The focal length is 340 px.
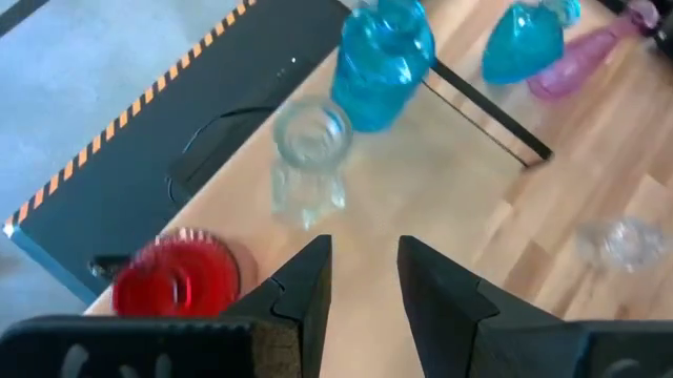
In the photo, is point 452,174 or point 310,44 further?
point 310,44

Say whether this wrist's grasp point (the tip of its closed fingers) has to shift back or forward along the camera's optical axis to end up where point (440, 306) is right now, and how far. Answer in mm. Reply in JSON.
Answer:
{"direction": "back", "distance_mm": 36}

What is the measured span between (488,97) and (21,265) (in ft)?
4.817

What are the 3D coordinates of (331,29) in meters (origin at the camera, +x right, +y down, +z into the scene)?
(-0.028, -0.663, 1.385)

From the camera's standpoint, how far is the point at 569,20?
1.228 feet

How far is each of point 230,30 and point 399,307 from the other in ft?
4.546

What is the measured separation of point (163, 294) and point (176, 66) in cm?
138.3

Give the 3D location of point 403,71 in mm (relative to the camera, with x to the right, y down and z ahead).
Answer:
(40, -74, 210)

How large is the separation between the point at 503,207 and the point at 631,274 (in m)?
0.198

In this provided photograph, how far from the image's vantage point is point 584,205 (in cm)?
46.7

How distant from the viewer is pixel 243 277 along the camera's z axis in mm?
257

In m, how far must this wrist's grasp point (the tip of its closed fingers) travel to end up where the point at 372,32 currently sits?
0.144

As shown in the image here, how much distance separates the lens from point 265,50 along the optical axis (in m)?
1.337

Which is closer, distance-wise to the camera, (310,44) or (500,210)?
(500,210)

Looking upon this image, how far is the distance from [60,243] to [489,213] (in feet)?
4.459

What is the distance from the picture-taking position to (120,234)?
3.766 feet

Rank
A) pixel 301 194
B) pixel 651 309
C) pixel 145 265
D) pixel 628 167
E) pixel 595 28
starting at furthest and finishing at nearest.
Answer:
1. pixel 595 28
2. pixel 628 167
3. pixel 651 309
4. pixel 301 194
5. pixel 145 265

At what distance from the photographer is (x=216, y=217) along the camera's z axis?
26.4cm

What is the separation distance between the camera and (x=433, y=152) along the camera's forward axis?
0.296 metres

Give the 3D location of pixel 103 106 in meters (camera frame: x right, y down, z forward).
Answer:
(-0.869, -0.317, 1.247)

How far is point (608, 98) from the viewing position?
50.7cm

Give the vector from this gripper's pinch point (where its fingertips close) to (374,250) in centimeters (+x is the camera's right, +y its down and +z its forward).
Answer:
(1.9, 2.8, 16.5)

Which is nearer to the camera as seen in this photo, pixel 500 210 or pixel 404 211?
pixel 404 211

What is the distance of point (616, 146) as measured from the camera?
1.614ft

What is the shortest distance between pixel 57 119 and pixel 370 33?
1462mm

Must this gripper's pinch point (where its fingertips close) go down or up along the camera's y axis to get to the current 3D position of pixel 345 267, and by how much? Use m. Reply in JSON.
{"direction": "down", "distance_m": 0.040}

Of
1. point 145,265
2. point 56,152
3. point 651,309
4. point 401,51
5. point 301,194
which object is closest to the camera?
point 145,265
